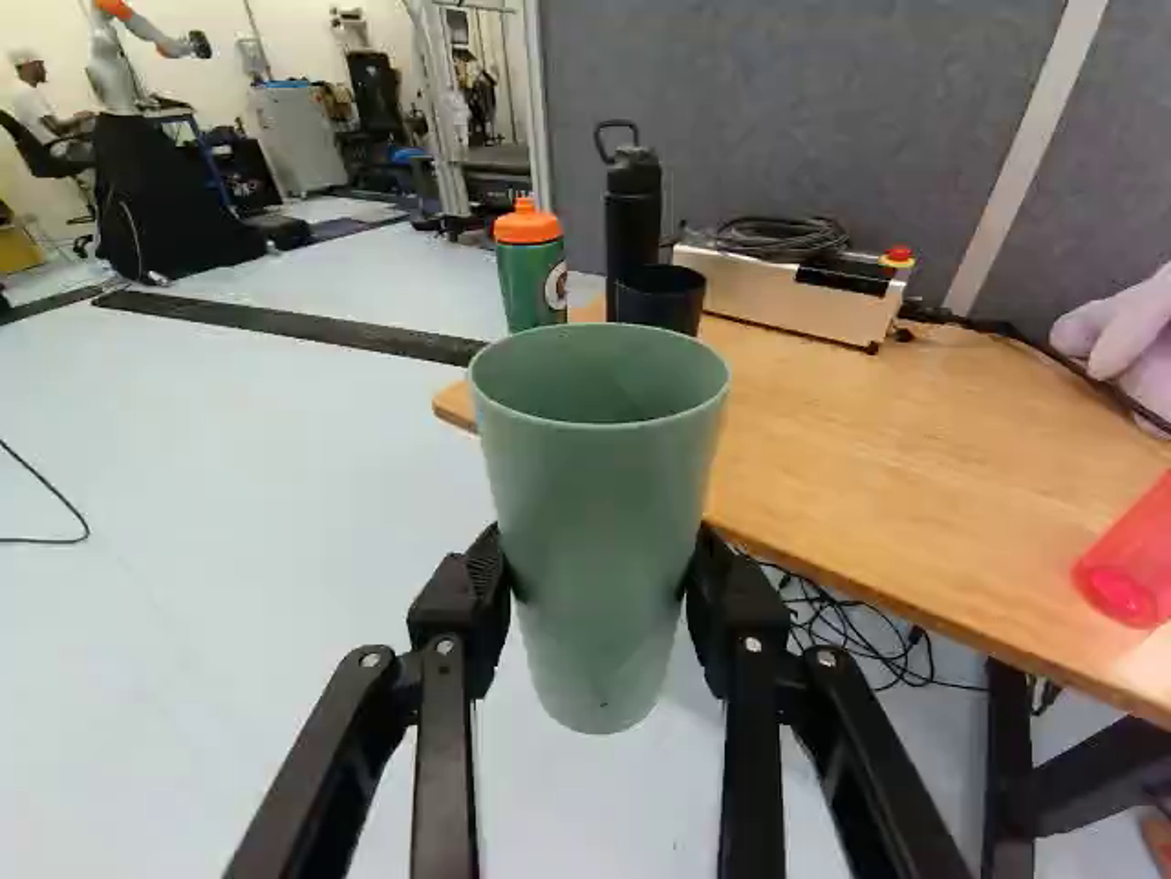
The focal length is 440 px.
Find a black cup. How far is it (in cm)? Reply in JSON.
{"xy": [659, 299], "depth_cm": 38.6}
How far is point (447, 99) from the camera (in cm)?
314.6
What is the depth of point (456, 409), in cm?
53.0
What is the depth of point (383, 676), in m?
0.115
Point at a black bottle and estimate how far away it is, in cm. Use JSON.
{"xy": [632, 206], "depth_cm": 52.8}
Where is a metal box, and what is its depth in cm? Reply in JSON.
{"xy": [787, 295], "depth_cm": 65.4}
